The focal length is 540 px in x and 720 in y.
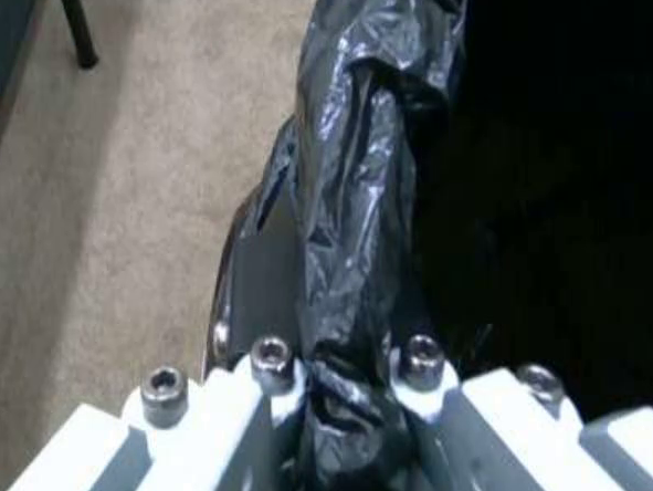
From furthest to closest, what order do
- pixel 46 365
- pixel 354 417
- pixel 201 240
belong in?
1. pixel 201 240
2. pixel 46 365
3. pixel 354 417

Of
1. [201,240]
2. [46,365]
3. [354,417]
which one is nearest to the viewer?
[354,417]

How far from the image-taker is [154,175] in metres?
0.638

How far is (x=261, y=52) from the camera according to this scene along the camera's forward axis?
2.433 ft

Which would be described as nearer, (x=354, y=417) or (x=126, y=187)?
(x=354, y=417)

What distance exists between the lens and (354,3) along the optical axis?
0.112 metres

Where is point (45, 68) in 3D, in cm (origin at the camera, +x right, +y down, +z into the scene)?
(-38.6, -18.3, 69.0)

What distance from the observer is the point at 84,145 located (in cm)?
64.5

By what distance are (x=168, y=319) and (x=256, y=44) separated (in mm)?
336

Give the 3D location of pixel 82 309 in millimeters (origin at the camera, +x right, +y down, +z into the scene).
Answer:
(-265, 52, 555)

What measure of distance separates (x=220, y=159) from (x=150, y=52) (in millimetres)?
178

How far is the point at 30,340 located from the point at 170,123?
26.3cm

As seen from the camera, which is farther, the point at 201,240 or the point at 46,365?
the point at 201,240

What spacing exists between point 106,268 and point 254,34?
13.16 inches

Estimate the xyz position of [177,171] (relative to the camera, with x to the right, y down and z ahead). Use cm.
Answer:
(-18.5, -6.8, 64.3)

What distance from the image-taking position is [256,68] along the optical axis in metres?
0.729

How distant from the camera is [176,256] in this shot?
596 millimetres

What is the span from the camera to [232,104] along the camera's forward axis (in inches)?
27.48

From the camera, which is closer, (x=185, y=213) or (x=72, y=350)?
(x=72, y=350)

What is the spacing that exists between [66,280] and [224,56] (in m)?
0.315

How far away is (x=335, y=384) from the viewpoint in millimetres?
94

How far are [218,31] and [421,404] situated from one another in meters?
0.723

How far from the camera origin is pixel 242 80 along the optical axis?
71.7cm
